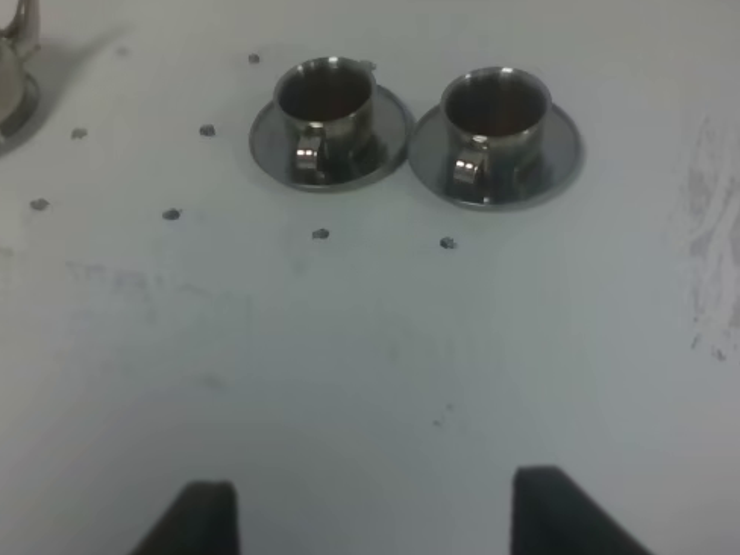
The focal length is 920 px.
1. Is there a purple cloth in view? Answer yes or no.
no
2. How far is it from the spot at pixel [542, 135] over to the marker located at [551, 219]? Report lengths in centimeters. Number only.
no marker visible
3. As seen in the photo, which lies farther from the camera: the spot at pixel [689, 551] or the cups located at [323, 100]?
cups located at [323, 100]
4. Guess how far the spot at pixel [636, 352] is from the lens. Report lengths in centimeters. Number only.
43.3
